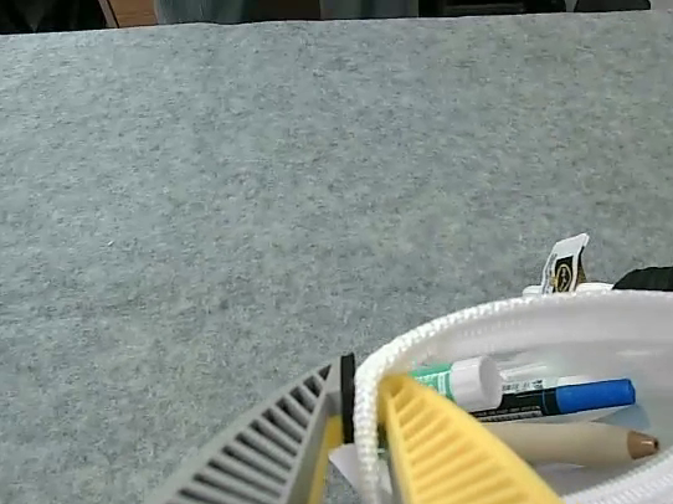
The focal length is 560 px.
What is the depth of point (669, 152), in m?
0.44
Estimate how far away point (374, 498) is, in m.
0.12
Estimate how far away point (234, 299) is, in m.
0.35
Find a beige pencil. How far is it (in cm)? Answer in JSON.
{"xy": [584, 446], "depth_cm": 14.9}
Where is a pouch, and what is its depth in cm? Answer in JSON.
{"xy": [558, 315], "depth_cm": 14.2}
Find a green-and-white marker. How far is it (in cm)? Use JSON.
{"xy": [453, 380], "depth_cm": 14.4}
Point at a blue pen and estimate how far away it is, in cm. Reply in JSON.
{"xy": [570, 395], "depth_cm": 15.4}
